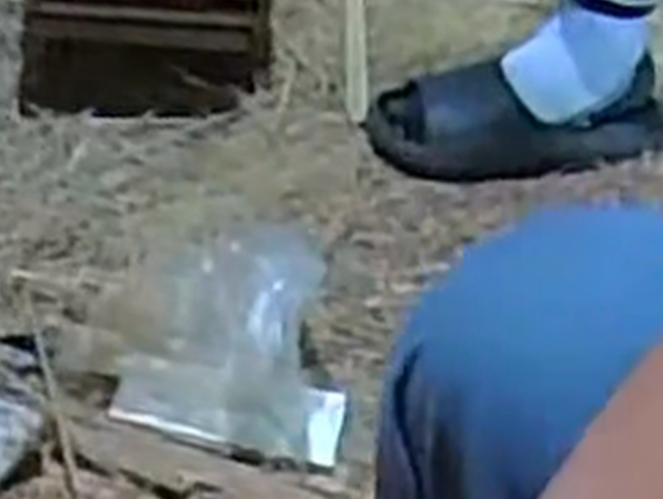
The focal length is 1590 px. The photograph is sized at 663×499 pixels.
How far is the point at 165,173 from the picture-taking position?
1.362m

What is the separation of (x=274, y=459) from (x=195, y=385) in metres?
0.074

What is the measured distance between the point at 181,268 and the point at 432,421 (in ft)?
2.242

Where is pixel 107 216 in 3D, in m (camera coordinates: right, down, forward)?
(-0.185, -0.027, 1.307)

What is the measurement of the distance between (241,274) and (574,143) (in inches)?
15.51

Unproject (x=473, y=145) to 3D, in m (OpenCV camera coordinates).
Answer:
(0.121, -0.089, 1.376)

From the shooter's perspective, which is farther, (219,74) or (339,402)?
(219,74)

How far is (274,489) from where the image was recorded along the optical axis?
3.523ft

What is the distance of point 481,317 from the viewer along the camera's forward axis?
18.48 inches

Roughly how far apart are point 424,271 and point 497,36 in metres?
0.301

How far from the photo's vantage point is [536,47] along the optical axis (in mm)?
1360

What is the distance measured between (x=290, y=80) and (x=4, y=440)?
0.536 m

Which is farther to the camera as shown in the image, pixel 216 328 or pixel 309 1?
pixel 309 1

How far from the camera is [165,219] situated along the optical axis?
51.45 inches

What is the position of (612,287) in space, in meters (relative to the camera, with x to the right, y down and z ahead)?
(0.080, 0.011, 0.467)

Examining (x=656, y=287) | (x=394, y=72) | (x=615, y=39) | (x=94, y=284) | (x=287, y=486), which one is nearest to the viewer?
(x=656, y=287)

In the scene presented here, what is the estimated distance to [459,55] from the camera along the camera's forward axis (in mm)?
1477

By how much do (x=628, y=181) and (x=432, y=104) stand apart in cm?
17.9

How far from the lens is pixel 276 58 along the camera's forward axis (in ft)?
4.805

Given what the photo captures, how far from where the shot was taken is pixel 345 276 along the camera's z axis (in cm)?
128.2

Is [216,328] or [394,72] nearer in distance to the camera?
[216,328]

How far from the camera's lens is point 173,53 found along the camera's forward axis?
1.393 metres

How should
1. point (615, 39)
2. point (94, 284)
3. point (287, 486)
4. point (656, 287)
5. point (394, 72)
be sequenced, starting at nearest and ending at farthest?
point (656, 287)
point (287, 486)
point (94, 284)
point (615, 39)
point (394, 72)
